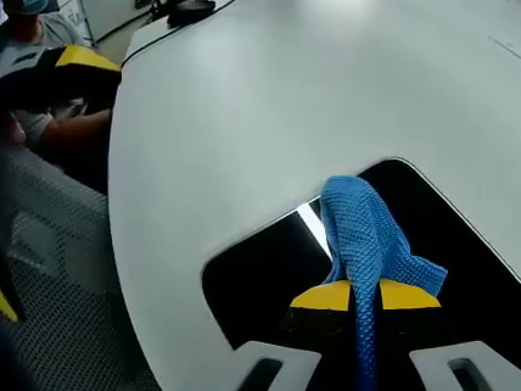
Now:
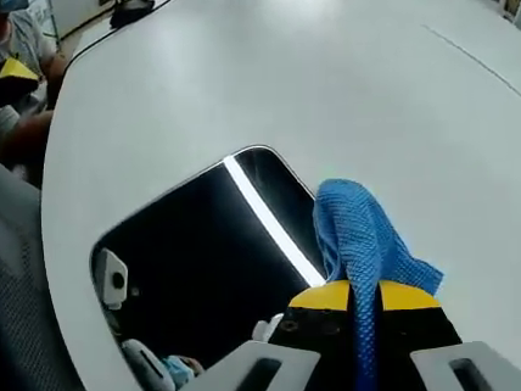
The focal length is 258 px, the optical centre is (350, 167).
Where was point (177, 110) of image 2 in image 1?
[279, 117]
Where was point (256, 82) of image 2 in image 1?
[359, 92]
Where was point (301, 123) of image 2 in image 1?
[415, 136]
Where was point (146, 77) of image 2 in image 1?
[229, 80]
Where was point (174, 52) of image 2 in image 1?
[255, 56]
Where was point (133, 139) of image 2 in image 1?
[231, 146]
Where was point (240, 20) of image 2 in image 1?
[317, 26]
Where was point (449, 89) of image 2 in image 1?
out of view
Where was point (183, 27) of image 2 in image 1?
[255, 30]
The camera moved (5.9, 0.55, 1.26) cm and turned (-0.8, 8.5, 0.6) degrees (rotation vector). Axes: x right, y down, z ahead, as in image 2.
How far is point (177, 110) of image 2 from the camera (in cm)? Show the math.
In image 1: (279, 117)
Lens distortion: too large to triangulate
Depth ≈ 17.7 cm
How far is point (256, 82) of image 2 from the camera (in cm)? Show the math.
In image 1: (359, 92)
Lens distortion: too large to triangulate
Depth ≈ 21.2 cm
